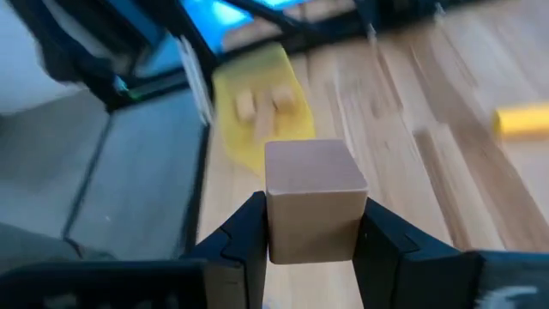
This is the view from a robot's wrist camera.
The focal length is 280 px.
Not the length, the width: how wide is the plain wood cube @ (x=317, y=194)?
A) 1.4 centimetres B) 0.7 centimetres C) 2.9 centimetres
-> C)
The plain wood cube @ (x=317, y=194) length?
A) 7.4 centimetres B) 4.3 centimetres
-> B)
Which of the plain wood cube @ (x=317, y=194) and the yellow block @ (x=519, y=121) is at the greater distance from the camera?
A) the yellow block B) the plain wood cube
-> A)
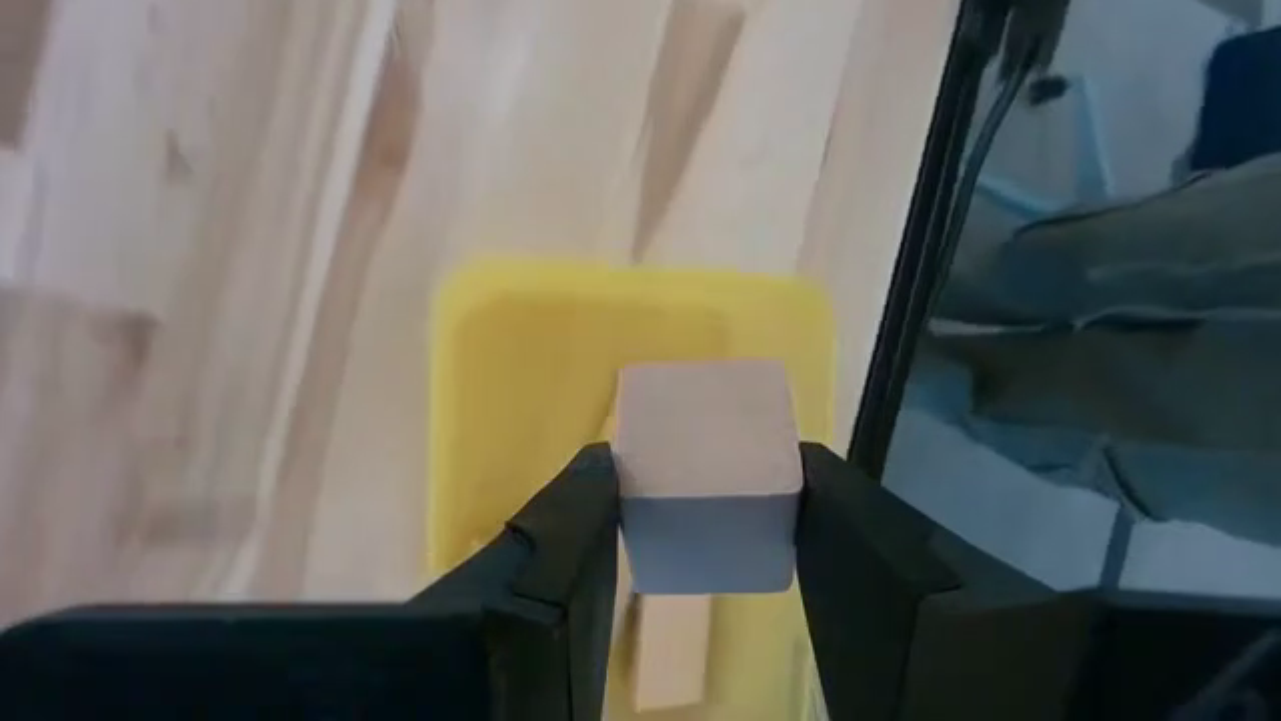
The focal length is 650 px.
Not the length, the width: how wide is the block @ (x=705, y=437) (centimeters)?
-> 2.6 centimetres
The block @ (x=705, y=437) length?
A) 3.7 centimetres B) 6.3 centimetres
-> A)
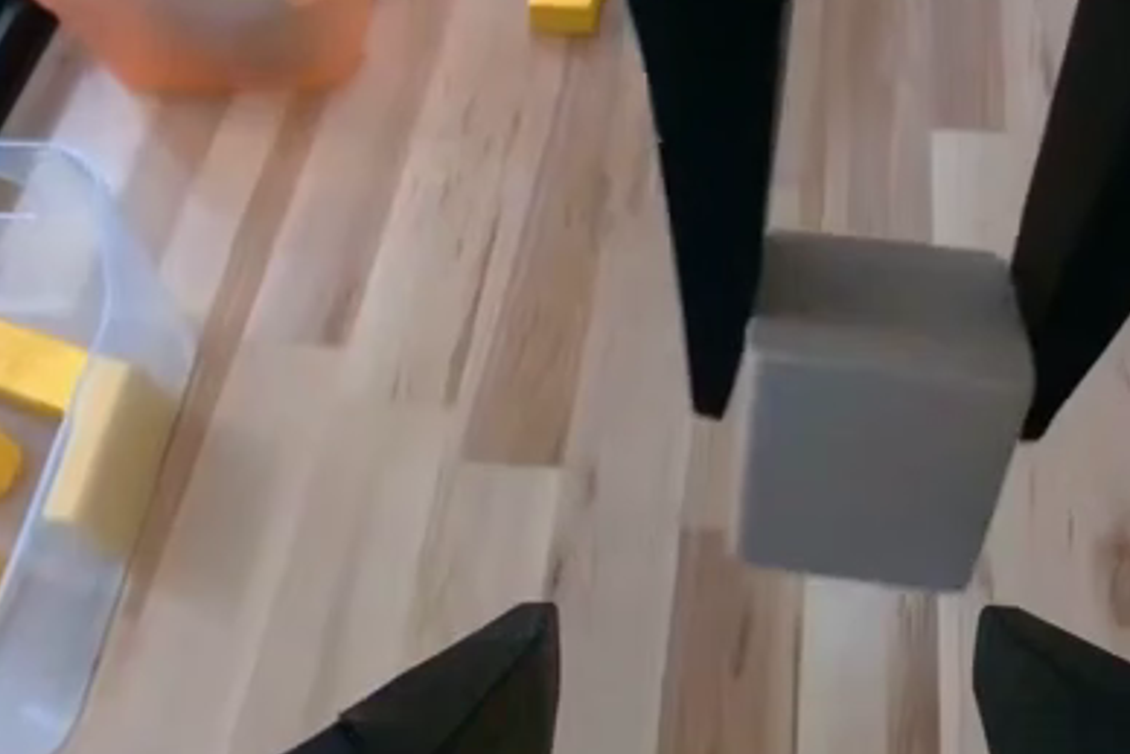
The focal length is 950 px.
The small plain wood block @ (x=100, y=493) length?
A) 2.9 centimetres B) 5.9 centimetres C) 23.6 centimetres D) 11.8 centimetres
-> B)
